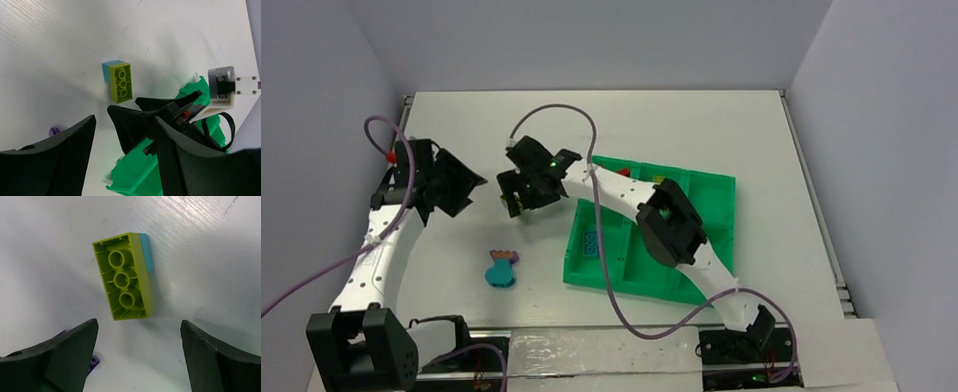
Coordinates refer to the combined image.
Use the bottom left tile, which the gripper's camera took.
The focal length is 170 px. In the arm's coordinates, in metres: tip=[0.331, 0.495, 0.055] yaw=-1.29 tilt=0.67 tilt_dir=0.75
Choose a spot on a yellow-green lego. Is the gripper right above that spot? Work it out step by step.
Yellow-green lego: at (125, 287)
Where the gripper would land: (150, 311)
Offset right in the picture ≈ -0.005 m
Offset up in the picture ≈ 0.033 m
Picture right, in the arm's axes = (cos(yaw), sin(yaw)) = (cos(-1.29), sin(-1.29)) = (0.277, -0.961)
Picture up, in the arm's axes = (-sin(yaw), cos(yaw)) = (0.961, 0.277)
Move = offset right × picture right + offset up × picture up = -0.005 × (0.277, -0.961) + 0.033 × (0.961, 0.277) = (0.030, 0.014) m
Target = tip + move = (0.331, 0.495) + (0.030, 0.014) = (0.361, 0.509) m
Length of the move = √(0.030² + 0.014²) = 0.033 m
Lined up (within 0.02 m)? 0.033 ≥ 0.02, so no
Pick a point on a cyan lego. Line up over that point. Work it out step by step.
Cyan lego: at (147, 256)
Where the gripper would land: (150, 311)
Offset right in the picture ≈ 0.001 m
Offset up in the picture ≈ 0.055 m
Picture right, in the arm's axes = (cos(yaw), sin(yaw)) = (cos(-1.29), sin(-1.29)) = (0.277, -0.961)
Picture up, in the arm's axes = (-sin(yaw), cos(yaw)) = (0.961, 0.277)
Move = offset right × picture right + offset up × picture up = 0.001 × (0.277, -0.961) + 0.055 × (0.961, 0.277) = (0.053, 0.014) m
Target = tip + move = (0.331, 0.495) + (0.053, 0.014) = (0.384, 0.509) m
Length of the move = √(0.053² + 0.014²) = 0.055 m
Lined up before moving (within 0.02 m)? 0.055 ≥ 0.02, so no
